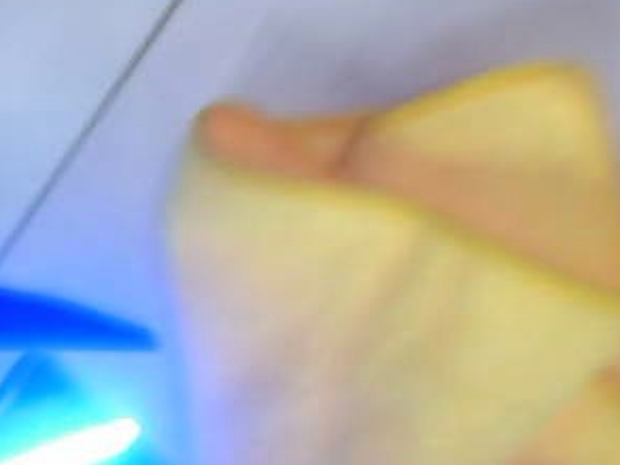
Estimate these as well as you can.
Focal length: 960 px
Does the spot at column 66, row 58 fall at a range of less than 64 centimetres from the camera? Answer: yes
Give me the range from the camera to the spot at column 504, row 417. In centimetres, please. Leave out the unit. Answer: 22.0
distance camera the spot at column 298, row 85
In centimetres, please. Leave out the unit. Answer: 27.5
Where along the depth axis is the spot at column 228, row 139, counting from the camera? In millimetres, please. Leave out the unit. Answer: 248
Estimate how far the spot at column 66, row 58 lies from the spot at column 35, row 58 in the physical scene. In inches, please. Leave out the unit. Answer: 0.4
